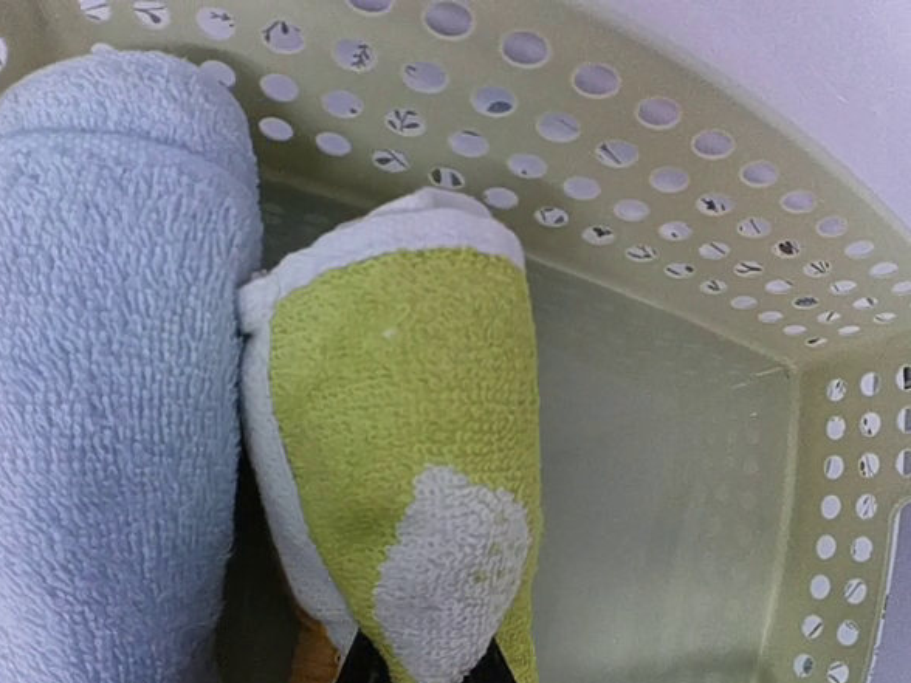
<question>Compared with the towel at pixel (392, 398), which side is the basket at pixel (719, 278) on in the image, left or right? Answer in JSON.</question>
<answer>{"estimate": "right"}</answer>
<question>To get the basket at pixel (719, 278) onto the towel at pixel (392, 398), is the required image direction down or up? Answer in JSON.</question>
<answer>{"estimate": "down"}</answer>
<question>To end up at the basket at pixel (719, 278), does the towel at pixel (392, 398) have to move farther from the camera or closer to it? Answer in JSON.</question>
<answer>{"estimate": "farther"}</answer>
